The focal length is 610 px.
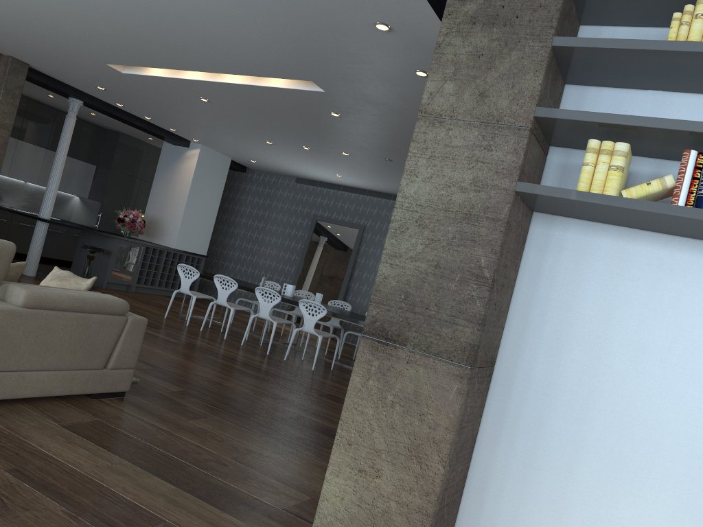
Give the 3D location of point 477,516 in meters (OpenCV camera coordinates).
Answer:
(0.57, 1.14, 2.75)

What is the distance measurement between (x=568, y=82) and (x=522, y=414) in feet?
5.04

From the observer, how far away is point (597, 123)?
238 centimetres

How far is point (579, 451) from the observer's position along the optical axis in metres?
2.60

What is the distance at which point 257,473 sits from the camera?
3524 mm

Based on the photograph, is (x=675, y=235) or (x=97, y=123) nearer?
(x=675, y=235)

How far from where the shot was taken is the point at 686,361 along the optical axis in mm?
2469

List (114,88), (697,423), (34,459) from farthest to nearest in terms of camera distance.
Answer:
1. (114,88)
2. (34,459)
3. (697,423)

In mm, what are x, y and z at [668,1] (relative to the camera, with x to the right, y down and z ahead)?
(1290, -1066, 2478)

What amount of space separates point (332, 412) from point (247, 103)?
403 centimetres

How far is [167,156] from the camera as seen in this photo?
1201cm

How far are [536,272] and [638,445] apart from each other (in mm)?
830

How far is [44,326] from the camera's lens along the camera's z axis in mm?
3656

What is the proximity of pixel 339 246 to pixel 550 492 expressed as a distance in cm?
954

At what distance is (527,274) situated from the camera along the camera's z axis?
2799 mm

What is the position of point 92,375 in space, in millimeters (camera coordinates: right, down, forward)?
(-1721, 741, 4044)

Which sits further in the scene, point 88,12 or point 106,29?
point 106,29

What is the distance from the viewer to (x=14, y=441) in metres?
3.10

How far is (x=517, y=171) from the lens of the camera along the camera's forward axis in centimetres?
247

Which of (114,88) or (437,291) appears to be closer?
(437,291)

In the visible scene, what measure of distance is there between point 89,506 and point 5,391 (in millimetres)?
1297

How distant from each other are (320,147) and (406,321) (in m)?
6.76

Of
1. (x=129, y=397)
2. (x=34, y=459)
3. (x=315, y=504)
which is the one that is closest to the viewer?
(x=34, y=459)
